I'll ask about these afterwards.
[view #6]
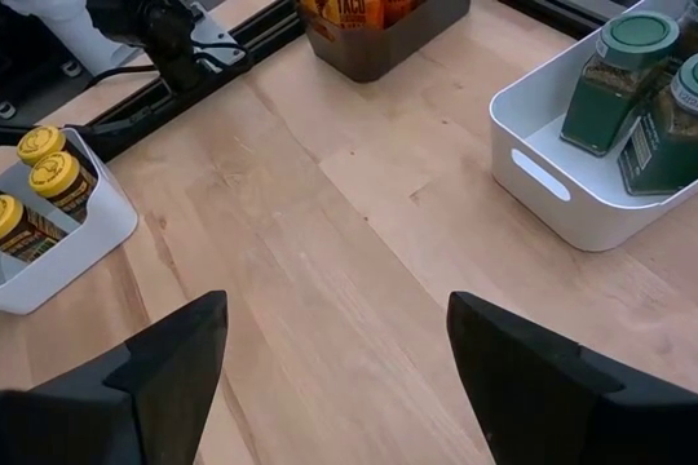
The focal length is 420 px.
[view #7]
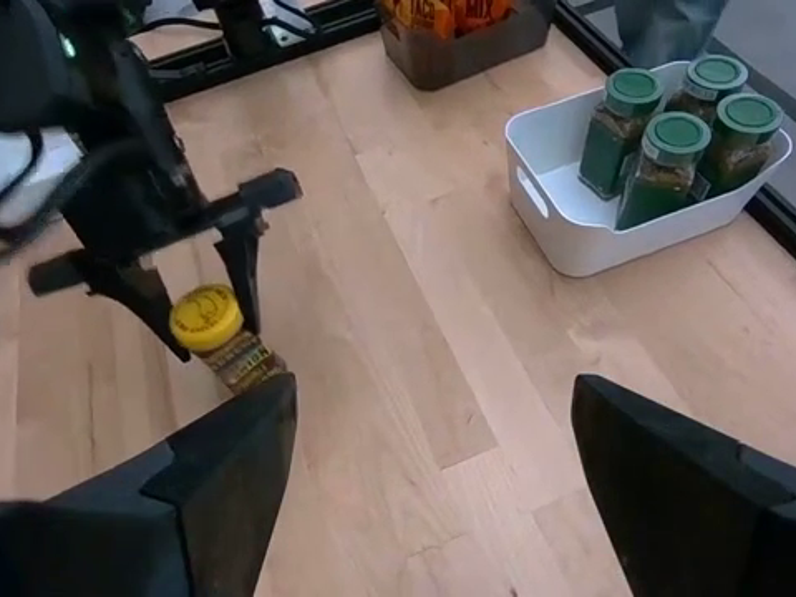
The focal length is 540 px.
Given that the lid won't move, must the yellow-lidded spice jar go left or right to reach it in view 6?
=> Right
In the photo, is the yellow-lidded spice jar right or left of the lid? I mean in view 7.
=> Left
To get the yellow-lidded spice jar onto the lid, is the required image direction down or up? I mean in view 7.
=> Up
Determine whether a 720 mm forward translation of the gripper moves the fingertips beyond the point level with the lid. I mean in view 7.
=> Yes
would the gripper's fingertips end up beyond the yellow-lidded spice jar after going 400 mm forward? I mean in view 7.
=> Yes
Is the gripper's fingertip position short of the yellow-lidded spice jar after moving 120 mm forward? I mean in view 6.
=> Yes
